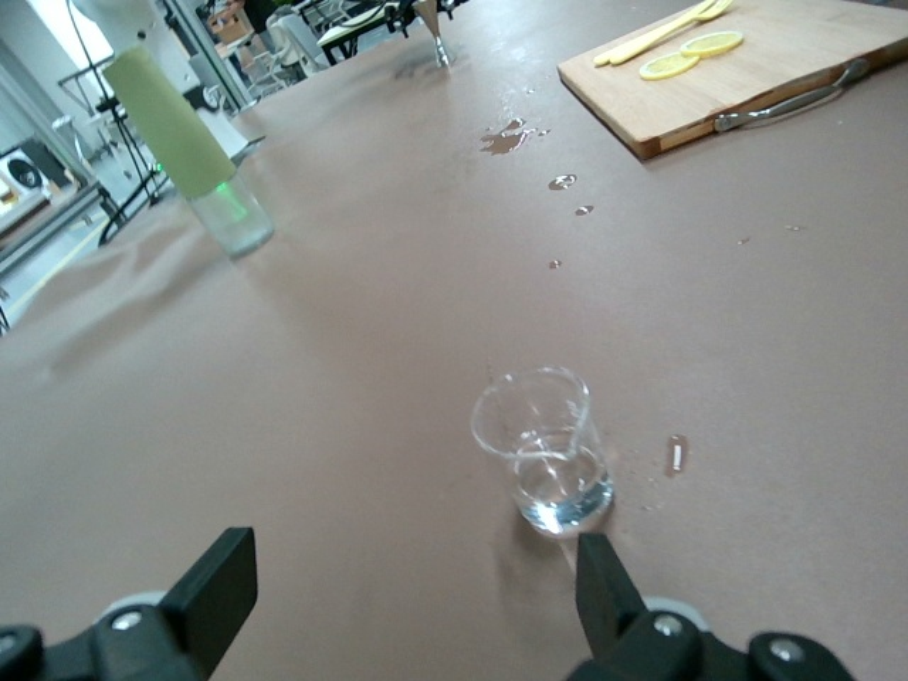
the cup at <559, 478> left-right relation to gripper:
right
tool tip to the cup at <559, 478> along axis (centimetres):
6.5
